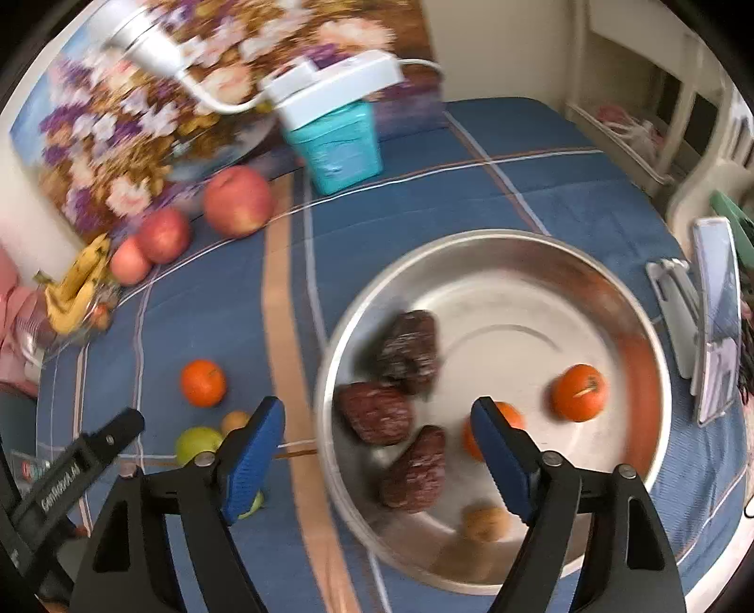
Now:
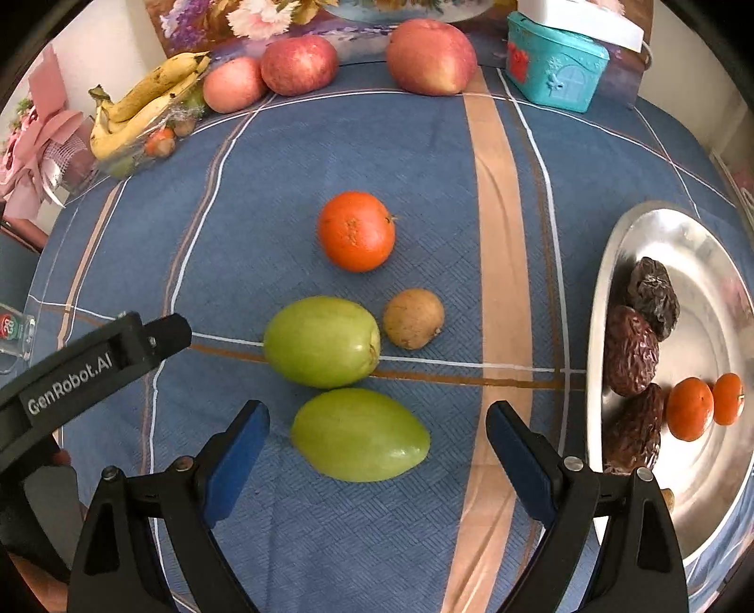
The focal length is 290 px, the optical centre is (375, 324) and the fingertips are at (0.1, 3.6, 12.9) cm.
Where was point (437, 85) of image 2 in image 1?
[242, 230]
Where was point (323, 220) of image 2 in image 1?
[182, 383]
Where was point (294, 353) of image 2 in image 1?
[183, 459]
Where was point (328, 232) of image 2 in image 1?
[185, 390]
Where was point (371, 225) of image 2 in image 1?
[200, 381]
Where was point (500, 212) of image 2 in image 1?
[281, 335]
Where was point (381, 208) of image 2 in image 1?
[205, 367]
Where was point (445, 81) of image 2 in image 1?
[245, 225]
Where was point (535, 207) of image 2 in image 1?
[305, 319]
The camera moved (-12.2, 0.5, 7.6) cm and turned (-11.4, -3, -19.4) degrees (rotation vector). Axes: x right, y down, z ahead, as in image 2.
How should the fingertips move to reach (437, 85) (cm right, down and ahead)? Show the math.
Match in image 1: (242, 230)
Lens distortion: too large to triangulate
Depth ≈ 16.4 cm
Right of the camera ≈ 4.8 cm
Down from the camera ≈ -18.5 cm
Offset = (right, down, depth) − fingertips = (4.8, -18.5, 16.4) − (0.1, 3.6, 12.9) = (4.7, -22.1, 3.5) cm
Between the fingers? no
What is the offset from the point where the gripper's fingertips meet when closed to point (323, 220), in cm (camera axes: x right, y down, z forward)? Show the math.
Match in image 1: (182, 383)
Lens distortion: too large to triangulate
Depth ≈ 12.2 cm
Right of the camera ≈ -2.3 cm
Down from the camera ≈ -4.6 cm
Offset = (right, down, depth) − fingertips = (-2.3, -4.6, 12.2) − (0.1, 3.6, 12.9) = (-2.4, -8.2, -0.7) cm
Between the fingers? no
